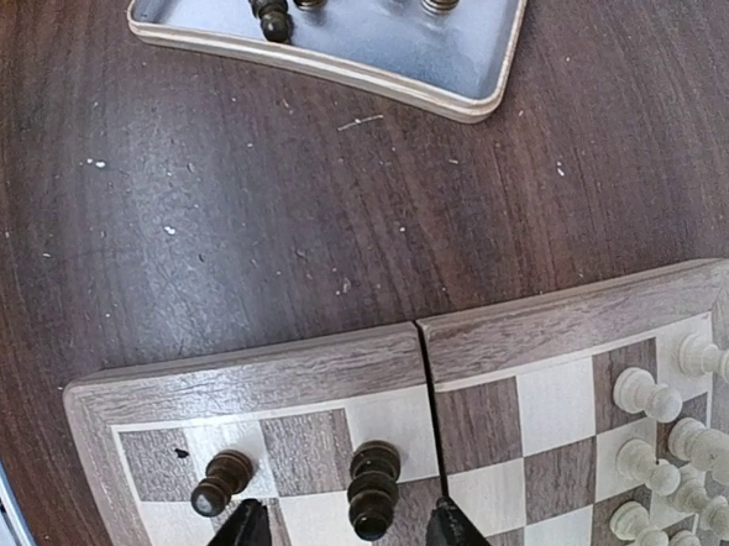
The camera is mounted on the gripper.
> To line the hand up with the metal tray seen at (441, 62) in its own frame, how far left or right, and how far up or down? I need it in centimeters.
It's 3.9 centimeters right and 11.3 centimeters up in the gripper's frame.
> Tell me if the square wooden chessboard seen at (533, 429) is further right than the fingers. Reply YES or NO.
YES
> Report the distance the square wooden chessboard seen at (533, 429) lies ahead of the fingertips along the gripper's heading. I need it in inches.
The square wooden chessboard seen at (533, 429): 1.5 inches.
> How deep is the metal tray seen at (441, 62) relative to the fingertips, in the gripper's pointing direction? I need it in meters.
Looks like 0.111 meters.
